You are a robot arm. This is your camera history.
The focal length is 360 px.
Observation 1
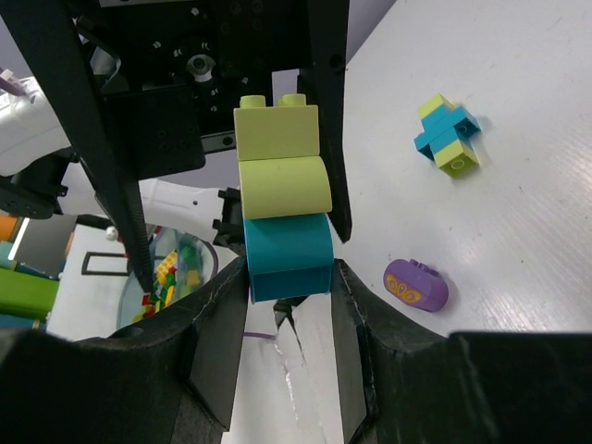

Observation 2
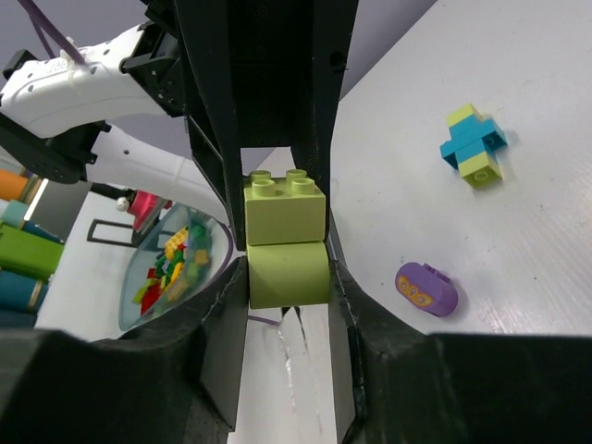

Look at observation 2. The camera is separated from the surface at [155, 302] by 84.1 centimeters.
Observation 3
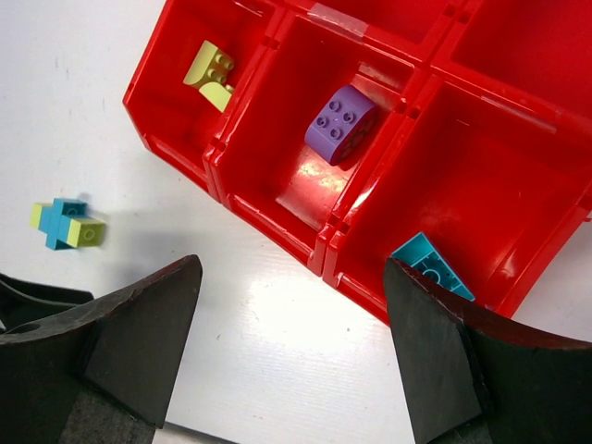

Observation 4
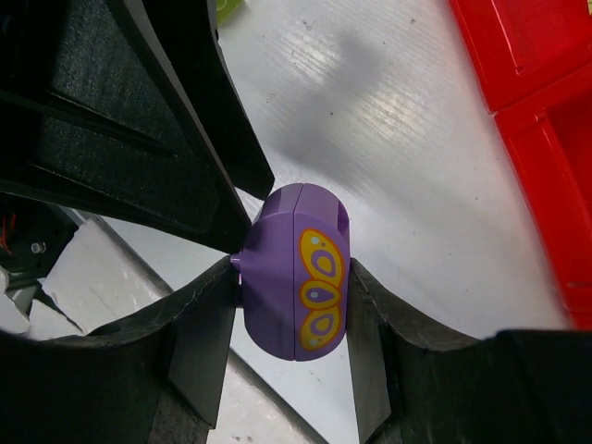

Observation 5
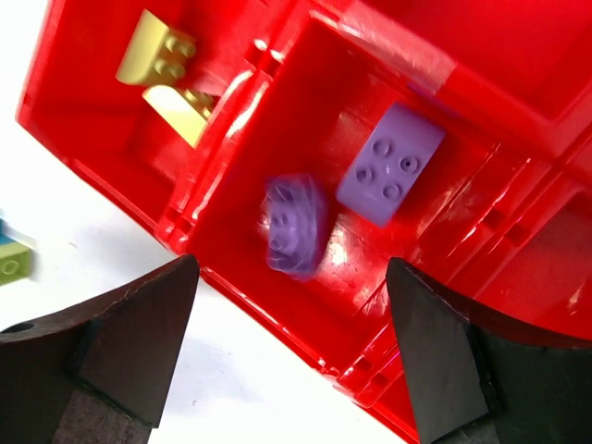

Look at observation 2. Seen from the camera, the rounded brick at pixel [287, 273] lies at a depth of 14.0 centimeters.
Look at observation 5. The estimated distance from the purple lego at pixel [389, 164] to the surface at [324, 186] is 6.0 centimeters.
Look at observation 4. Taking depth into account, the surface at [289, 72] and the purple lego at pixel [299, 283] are 20.1 centimeters apart.
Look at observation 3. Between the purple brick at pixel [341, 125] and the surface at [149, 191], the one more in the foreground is the purple brick at pixel [341, 125].
